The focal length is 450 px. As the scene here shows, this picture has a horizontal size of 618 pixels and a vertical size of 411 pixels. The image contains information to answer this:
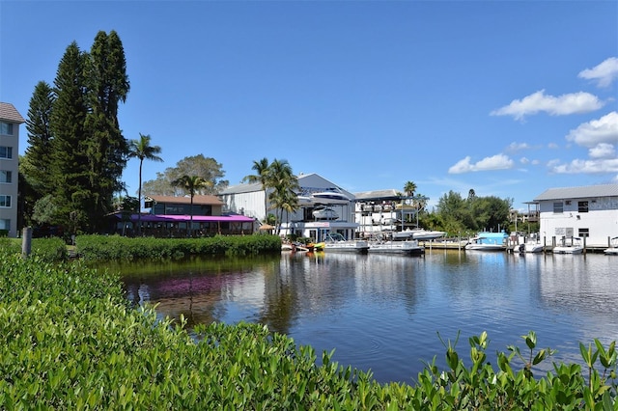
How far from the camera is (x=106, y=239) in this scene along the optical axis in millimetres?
38844

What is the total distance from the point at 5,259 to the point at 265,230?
52.5 meters

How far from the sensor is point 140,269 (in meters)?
32.9

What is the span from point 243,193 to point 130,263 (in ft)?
125

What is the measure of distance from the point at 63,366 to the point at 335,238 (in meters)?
61.1

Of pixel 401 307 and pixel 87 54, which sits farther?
pixel 87 54

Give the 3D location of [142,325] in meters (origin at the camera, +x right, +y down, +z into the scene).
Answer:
(-2.21, 1.60, 5.92)

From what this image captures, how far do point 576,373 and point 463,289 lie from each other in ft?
71.8

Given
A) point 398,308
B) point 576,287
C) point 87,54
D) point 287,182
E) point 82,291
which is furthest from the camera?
point 287,182

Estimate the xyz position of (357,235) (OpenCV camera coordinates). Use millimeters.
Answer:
(7930, 4947, 72562)

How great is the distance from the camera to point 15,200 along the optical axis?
45.5 m

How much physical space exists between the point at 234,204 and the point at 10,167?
35580 mm

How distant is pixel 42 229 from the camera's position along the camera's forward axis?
1893 inches

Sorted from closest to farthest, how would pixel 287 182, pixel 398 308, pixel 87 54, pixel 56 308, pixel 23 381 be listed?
1. pixel 23 381
2. pixel 56 308
3. pixel 398 308
4. pixel 87 54
5. pixel 287 182

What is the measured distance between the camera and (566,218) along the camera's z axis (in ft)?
185

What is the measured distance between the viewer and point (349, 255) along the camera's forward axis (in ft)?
172

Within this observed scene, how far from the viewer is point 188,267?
115 ft

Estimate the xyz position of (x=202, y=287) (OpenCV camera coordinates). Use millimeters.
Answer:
(-5896, 4562, 24656)

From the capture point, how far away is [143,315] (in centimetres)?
655

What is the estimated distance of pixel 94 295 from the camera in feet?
29.8

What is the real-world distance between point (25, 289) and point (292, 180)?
57323 millimetres

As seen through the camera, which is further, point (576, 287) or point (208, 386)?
point (576, 287)

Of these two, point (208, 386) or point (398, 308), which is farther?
point (398, 308)
